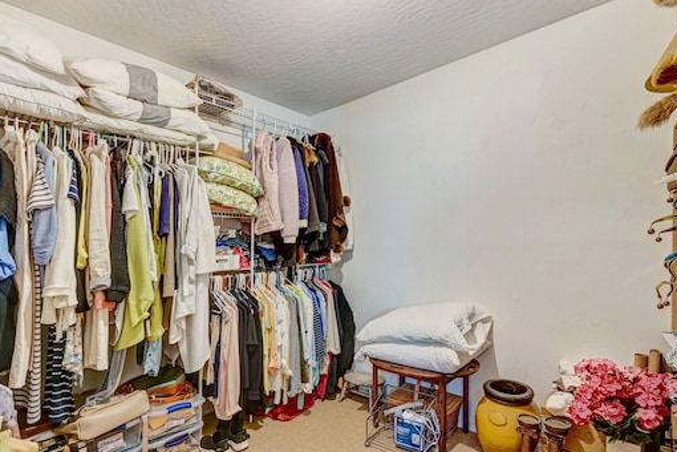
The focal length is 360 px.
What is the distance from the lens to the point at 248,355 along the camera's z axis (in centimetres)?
225

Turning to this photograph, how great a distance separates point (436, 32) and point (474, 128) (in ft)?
2.13

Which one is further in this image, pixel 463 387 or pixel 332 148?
pixel 332 148

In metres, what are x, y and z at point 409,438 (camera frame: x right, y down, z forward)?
(0.41, 1.23, 2.07)

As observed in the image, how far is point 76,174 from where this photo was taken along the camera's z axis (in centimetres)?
168

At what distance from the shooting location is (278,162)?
2.63 m

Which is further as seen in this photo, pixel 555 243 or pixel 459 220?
pixel 459 220

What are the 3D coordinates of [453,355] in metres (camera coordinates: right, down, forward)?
(0.63, 0.71, 1.96)

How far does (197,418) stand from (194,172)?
1.50 metres

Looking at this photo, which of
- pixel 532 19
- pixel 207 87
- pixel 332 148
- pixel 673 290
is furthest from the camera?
pixel 332 148

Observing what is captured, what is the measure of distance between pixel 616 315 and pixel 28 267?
2815mm

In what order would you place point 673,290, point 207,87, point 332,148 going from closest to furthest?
point 673,290 < point 207,87 < point 332,148

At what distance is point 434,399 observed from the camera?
2.24 m

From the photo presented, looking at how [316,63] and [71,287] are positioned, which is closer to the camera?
[71,287]

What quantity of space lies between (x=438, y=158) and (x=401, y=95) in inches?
24.5

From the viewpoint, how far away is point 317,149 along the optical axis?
9.63 feet

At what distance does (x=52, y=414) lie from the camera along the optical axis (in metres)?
1.64

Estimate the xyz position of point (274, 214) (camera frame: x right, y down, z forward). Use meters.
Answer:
(-0.46, -0.08, 2.52)

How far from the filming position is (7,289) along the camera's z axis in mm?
1469

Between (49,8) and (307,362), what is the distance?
8.40 ft

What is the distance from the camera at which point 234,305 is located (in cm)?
225

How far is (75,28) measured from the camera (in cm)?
201

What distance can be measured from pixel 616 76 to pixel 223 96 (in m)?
2.36
